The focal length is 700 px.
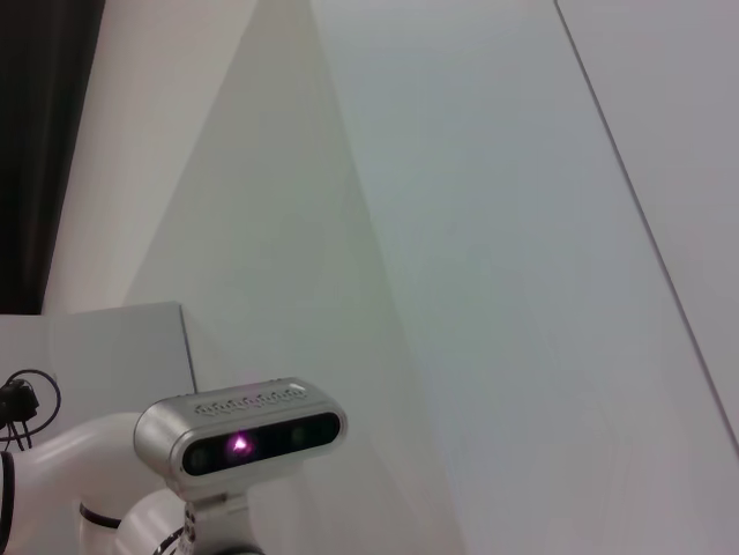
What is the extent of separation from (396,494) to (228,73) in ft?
3.473

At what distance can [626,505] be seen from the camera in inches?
24.68

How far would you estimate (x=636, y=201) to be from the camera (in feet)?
2.043

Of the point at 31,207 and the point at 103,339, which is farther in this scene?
the point at 31,207

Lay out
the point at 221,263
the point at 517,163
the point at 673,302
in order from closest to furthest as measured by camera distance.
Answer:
the point at 673,302 → the point at 517,163 → the point at 221,263

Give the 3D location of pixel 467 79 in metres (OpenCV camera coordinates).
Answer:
(0.106, -0.236, 0.827)

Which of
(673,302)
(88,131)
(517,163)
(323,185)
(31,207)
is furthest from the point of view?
(31,207)

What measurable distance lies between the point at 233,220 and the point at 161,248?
0.695m

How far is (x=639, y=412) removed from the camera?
614 mm

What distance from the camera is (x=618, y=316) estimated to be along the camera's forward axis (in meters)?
0.632

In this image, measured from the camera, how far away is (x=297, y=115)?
1.327 m

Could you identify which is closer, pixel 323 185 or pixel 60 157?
pixel 323 185

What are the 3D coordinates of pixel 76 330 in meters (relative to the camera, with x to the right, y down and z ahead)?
(-0.869, 0.145, 2.041)

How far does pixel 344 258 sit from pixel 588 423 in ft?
2.093

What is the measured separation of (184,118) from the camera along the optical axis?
1.998 meters

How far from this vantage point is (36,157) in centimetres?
425.0

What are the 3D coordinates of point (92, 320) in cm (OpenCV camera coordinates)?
(-83.3, 12.0, 206.7)

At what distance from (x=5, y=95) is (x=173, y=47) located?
9.224 feet

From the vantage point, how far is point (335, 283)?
126.0cm

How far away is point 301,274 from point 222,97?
59.5cm

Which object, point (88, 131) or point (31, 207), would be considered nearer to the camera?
point (88, 131)

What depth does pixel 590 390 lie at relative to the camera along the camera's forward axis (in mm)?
658

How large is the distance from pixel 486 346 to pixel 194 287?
1.382 meters
